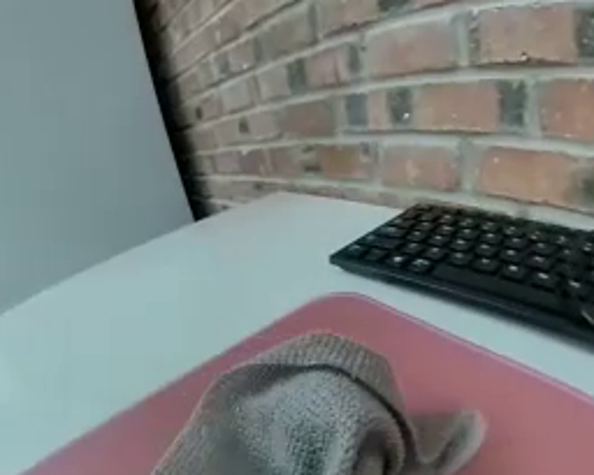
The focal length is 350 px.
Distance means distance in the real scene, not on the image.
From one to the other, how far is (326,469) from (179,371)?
0.135 meters

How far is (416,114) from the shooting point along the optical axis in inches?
13.85

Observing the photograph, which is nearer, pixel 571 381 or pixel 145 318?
pixel 571 381

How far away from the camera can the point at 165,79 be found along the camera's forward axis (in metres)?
0.857

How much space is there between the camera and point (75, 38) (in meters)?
0.623

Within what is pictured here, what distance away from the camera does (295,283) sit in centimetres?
27.2

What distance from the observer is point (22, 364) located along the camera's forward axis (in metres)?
0.252

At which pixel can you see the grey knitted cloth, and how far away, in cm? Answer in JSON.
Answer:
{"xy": [298, 422], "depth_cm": 10.2}

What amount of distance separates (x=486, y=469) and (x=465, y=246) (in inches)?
6.31

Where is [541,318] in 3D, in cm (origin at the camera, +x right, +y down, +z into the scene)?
(12.8, 3.7, 15.4)

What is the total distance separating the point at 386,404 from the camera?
0.340 ft

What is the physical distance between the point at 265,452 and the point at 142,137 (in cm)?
76.9

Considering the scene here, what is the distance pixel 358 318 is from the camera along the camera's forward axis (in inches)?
8.16

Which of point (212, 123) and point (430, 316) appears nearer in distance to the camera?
point (430, 316)

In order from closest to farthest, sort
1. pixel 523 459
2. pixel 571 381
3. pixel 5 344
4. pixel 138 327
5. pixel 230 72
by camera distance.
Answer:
pixel 523 459
pixel 571 381
pixel 138 327
pixel 5 344
pixel 230 72

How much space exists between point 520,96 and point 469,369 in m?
0.238

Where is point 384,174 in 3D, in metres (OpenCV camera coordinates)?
(0.101, -0.076, 0.415)

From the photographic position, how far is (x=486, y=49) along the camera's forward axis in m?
0.270
